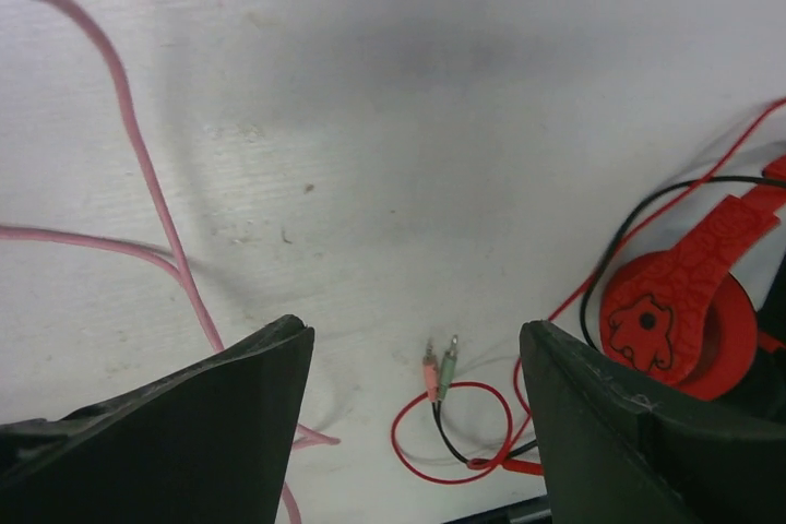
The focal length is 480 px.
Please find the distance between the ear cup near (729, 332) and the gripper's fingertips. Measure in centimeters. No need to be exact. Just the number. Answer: 19
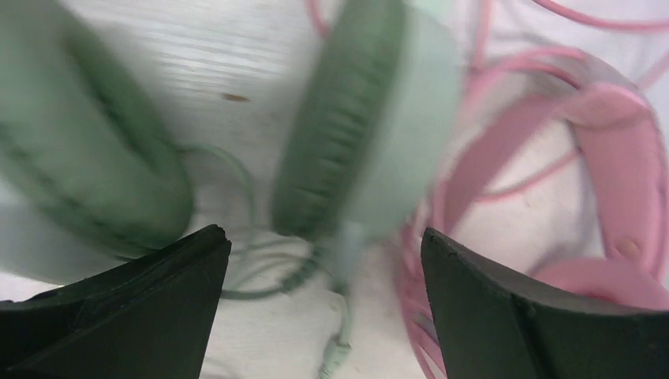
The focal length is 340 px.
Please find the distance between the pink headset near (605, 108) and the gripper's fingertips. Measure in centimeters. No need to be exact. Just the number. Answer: 18
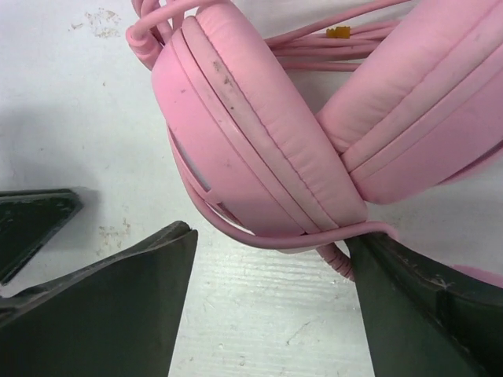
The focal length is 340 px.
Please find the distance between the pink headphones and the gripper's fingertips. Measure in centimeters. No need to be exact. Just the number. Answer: 9
